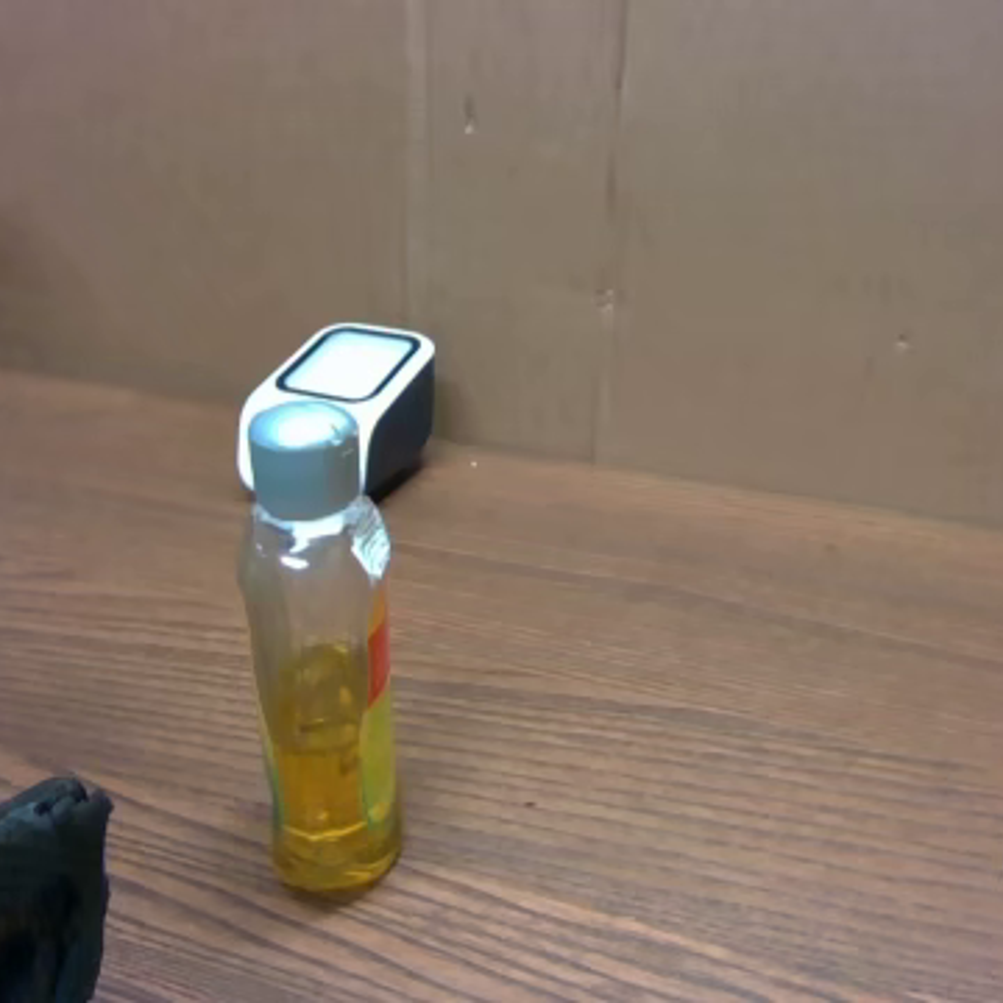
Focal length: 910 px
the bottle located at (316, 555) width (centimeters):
4.0
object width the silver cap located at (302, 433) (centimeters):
2.9
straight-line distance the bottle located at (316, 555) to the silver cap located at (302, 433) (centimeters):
3.6
